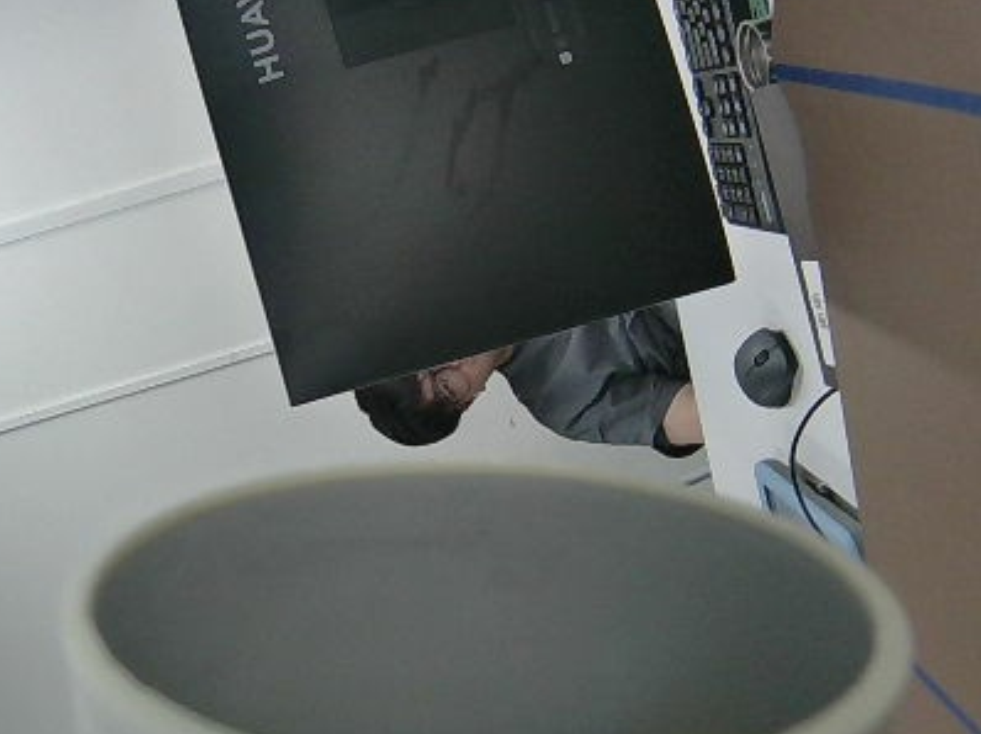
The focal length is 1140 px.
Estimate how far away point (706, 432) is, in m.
1.499
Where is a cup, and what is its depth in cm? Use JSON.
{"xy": [484, 710], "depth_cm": 15.6}
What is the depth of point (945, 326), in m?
0.581
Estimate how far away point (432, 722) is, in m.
0.155
